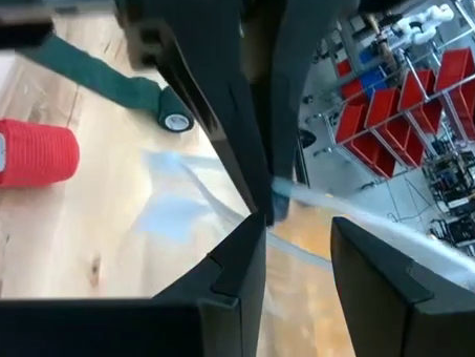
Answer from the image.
- Need depth of the red bandage roll at (30, 152) from the camera.
- The depth is 0.255 m.
- Sideways, where's the red bandage roll at (30, 152) compared to the fingertips?
- Close to 0.192 m left.
